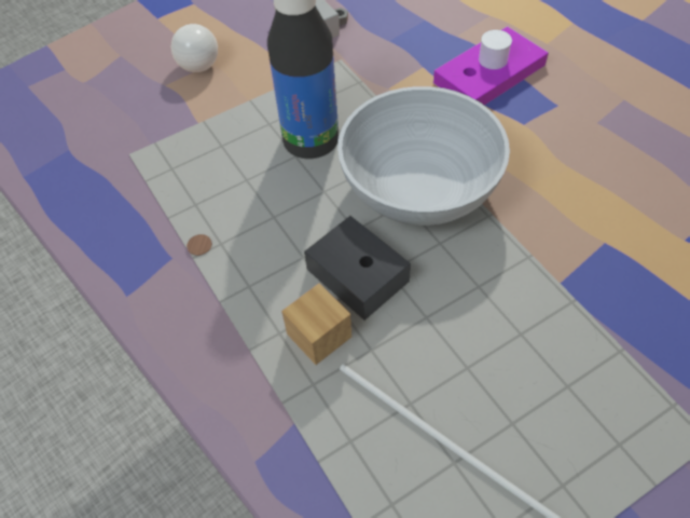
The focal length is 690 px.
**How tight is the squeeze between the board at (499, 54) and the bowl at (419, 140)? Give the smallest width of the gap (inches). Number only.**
1.7

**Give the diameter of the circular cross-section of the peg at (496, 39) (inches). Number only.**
1.0

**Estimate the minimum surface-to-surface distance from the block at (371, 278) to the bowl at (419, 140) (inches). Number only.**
0.5

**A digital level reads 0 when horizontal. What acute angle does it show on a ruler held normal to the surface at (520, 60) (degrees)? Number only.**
90

